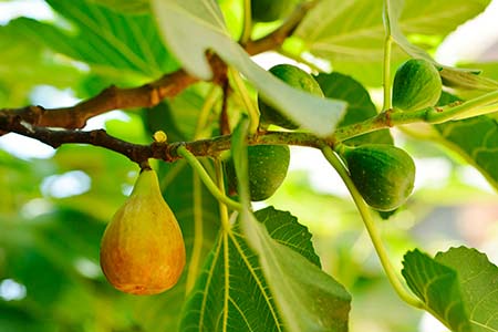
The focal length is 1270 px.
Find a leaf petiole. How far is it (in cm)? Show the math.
Position in the image: (246, 101)
Opposite edges: (230, 68), (257, 131)
Apparent span = √((257 − 230)² + (131 − 68)²) = 69 px
Actual span ≈ 3.4 cm
Depth = focal length × actual span / apparent span = 1270 × 3.4 / 69 = 62.6 cm
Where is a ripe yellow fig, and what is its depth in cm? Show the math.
Position in the image: (143, 241)
Opposite edges: (139, 293), (147, 169)
Apparent span = √((147 − 139)² + (293 − 169)²) = 124 px
Actual span ≈ 6.5 cm
Depth = focal length × actual span / apparent span = 1270 × 6.5 / 124 = 66.6 cm
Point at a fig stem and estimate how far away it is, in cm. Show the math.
Position in the image: (371, 229)
Opposite edges: (325, 145), (418, 308)
Apparent span = √((418 − 325)² + (308 − 145)²) = 188 px
Actual span ≈ 9.5 cm
Depth = focal length × actual span / apparent span = 1270 × 9.5 / 188 = 64.2 cm
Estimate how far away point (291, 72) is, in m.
0.641
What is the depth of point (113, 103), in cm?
83.5
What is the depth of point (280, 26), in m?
0.897
